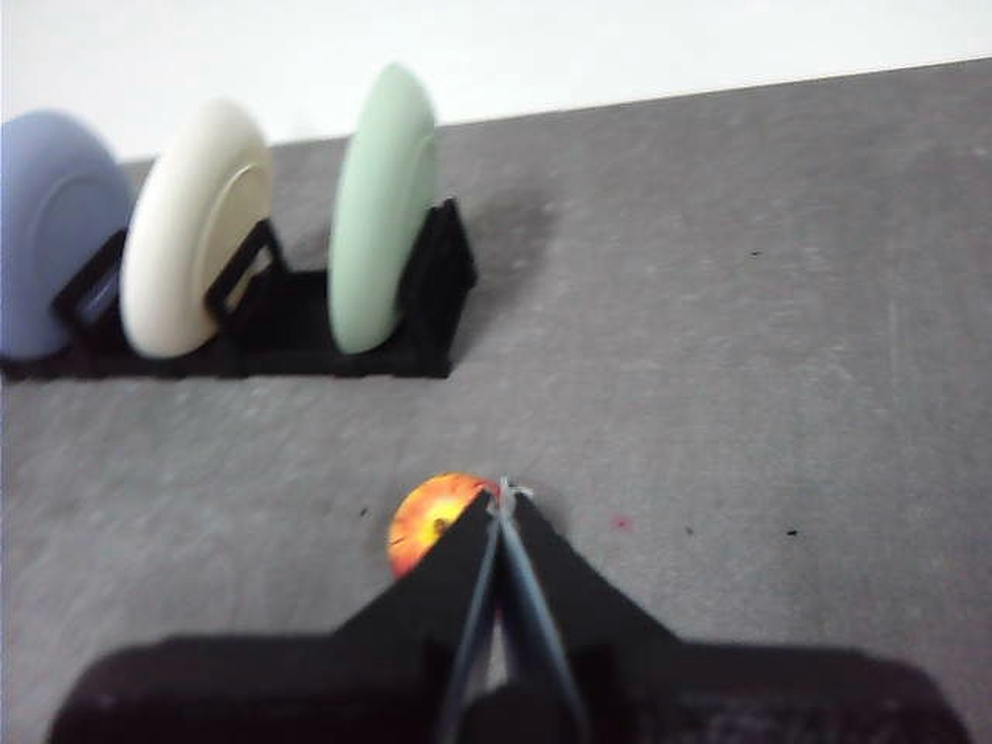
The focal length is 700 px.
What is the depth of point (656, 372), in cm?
47.0
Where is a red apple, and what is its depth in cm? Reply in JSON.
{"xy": [427, 523], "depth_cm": 34.7}
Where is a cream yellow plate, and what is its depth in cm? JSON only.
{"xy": [191, 228], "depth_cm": 44.4}
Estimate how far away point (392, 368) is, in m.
0.511
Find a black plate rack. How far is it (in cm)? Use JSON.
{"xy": [400, 335], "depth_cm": 50.1}
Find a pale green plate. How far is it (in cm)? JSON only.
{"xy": [380, 203], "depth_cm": 39.6}
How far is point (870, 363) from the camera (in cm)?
43.9
